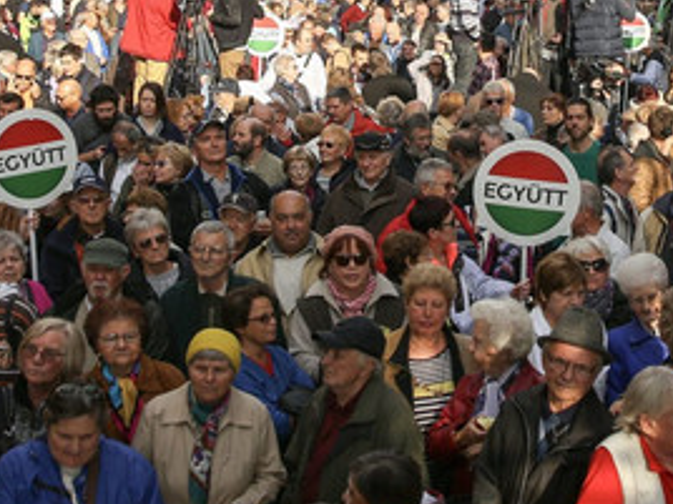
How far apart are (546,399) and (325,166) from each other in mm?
4999

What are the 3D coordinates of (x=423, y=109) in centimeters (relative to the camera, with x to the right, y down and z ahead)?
(64, -107, 1251)

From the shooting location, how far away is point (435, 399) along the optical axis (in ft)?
22.0

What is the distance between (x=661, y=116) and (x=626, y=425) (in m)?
5.94

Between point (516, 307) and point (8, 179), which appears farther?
point (8, 179)

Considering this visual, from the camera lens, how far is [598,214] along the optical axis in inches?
352

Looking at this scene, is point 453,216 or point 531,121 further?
point 531,121

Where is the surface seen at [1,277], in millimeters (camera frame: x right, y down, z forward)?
(-1444, 108, 7266)

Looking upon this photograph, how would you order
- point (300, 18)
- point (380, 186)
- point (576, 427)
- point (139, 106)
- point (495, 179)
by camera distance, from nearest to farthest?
point (576, 427)
point (495, 179)
point (380, 186)
point (139, 106)
point (300, 18)

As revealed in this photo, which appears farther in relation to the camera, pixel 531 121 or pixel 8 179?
pixel 531 121

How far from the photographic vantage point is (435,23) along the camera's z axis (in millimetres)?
19770

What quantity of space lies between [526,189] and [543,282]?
3.84ft

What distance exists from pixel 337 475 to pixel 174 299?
1917 mm

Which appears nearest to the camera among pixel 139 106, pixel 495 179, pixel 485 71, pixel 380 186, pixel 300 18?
pixel 495 179

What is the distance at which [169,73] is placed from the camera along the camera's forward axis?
17546 mm

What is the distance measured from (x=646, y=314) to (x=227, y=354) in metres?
1.93

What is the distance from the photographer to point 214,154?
34.0ft

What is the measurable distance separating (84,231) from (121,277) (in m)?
1.28

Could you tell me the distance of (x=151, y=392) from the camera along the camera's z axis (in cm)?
659

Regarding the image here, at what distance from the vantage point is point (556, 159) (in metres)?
8.26

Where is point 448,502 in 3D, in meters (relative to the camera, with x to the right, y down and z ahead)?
(0.42, 0.94, 6.35)

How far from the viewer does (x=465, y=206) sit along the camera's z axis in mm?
10246

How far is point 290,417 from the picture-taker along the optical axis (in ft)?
21.4
